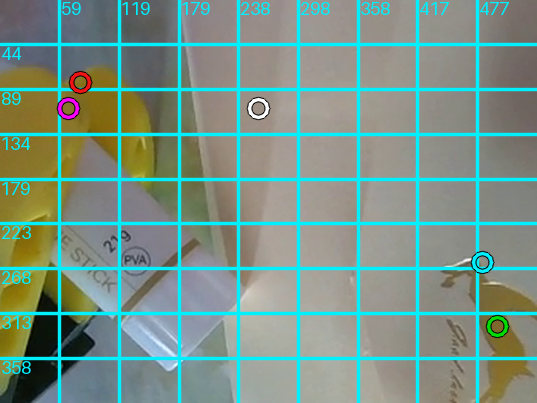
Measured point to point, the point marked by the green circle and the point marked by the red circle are 10.8cm apart.
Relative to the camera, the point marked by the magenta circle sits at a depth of 11.7cm.
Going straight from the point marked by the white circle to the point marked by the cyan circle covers 5.5cm.
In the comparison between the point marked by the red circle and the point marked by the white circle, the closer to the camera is the point marked by the white circle.
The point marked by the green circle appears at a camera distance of 8.3cm.
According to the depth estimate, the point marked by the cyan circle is 8.3cm from the camera.
